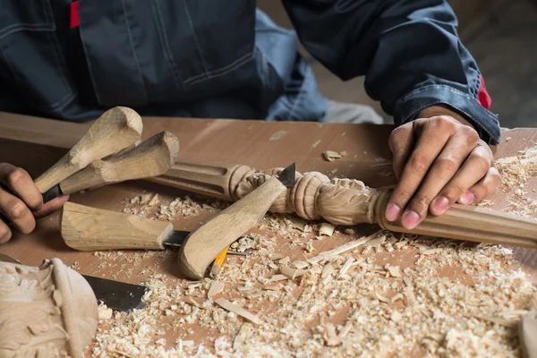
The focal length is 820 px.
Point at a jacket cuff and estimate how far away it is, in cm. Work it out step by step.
Location: (451, 102)
Edges: (401, 98), (498, 123)
Apparent size = sqrt((498 - 401)**2 + (123 - 98)**2) = 100 px
Real size ~ 9.3 cm
Depth = focal length * real size / apparent size = 820 * 9.3 / 100 = 76.3 cm
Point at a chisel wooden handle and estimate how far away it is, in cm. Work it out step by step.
Location: (127, 165)
Edges: (61, 189), (178, 146)
Apparent size = sqrt((178 - 61)**2 + (189 - 146)**2) = 125 px
Real size ~ 11.0 cm
Depth = focal length * real size / apparent size = 820 * 11.0 / 125 = 72.2 cm
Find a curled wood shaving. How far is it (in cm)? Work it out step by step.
Location: (342, 248)
Edges: (308, 261), (382, 231)
Apparent size = sqrt((382 - 308)**2 + (261 - 231)**2) = 80 px
Real size ~ 6.6 cm
Depth = focal length * real size / apparent size = 820 * 6.6 / 80 = 67.7 cm
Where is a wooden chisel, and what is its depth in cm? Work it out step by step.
Location: (117, 231)
Edges: (60, 224), (246, 252)
Apparent size = sqrt((246 - 60)**2 + (252 - 224)**2) = 188 px
Real size ~ 16.2 cm
Depth = focal length * real size / apparent size = 820 * 16.2 / 188 = 70.7 cm
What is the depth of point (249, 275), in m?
0.662
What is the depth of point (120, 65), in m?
0.884
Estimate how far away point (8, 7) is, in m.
0.863
